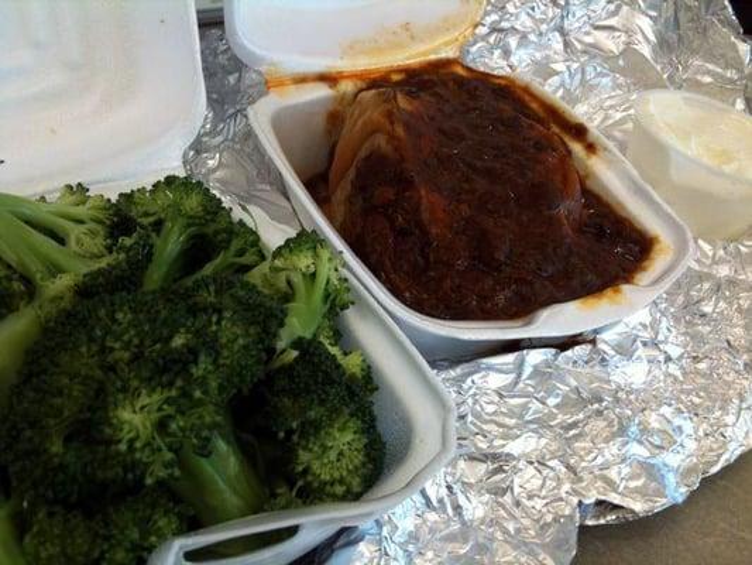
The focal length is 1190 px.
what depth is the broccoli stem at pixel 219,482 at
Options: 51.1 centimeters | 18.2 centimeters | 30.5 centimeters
30.5 centimeters
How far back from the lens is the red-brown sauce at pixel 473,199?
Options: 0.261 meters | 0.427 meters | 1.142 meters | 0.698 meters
0.427 meters
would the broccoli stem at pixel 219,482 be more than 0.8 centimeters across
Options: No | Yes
Yes
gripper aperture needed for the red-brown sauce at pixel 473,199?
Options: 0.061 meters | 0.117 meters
0.117 meters
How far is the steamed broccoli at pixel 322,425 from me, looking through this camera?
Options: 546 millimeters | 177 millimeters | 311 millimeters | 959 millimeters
311 millimeters
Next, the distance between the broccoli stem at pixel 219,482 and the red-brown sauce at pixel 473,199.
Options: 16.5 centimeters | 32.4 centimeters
16.5 centimeters
